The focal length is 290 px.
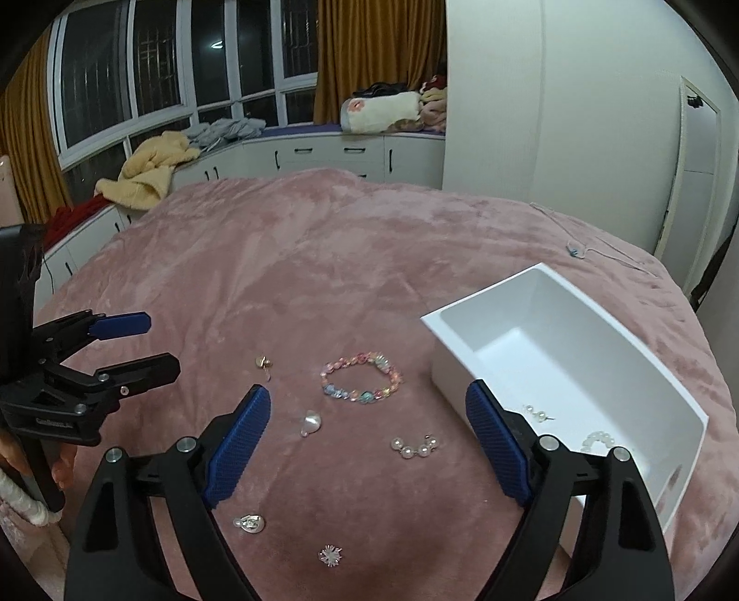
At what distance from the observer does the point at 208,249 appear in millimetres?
411

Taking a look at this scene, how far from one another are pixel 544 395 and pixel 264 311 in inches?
14.12

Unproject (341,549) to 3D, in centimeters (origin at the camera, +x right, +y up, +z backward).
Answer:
(-2.4, -20.1, -17.0)

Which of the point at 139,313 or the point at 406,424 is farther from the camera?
the point at 406,424

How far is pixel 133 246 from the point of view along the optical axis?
0.58m

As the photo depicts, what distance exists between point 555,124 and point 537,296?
1047 millimetres

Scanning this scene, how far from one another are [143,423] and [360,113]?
1.59 metres

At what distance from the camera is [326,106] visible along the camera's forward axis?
5.778 ft

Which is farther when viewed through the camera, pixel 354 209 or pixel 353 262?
pixel 354 209

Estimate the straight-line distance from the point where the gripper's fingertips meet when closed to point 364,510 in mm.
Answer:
154

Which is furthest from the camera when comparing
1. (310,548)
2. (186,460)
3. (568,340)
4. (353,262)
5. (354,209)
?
(354,209)

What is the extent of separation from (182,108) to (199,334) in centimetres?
242.7

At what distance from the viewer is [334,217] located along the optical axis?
1.814ft

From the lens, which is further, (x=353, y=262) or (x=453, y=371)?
(x=353, y=262)

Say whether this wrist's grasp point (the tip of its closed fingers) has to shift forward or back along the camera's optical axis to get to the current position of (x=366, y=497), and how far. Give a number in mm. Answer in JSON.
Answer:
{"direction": "forward", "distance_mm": 78}

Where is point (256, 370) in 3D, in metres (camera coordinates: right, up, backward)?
(-0.123, -0.069, -0.288)

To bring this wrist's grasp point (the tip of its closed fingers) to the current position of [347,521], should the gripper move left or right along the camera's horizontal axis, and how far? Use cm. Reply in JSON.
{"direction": "left", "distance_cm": 2.0}

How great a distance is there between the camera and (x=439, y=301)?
379mm

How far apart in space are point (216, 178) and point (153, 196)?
538mm

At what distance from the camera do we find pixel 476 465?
223mm

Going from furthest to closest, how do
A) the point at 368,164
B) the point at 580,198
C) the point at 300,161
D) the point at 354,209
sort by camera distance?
1. the point at 300,161
2. the point at 368,164
3. the point at 580,198
4. the point at 354,209

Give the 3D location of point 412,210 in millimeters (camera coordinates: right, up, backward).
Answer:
(93, 211, -588)

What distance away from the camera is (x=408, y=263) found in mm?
448

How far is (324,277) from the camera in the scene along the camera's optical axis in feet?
1.32

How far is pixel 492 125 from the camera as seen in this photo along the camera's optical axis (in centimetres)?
89.5

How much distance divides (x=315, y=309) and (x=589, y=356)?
13.42 inches

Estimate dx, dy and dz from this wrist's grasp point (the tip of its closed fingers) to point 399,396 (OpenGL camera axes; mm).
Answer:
(30, -56, -153)
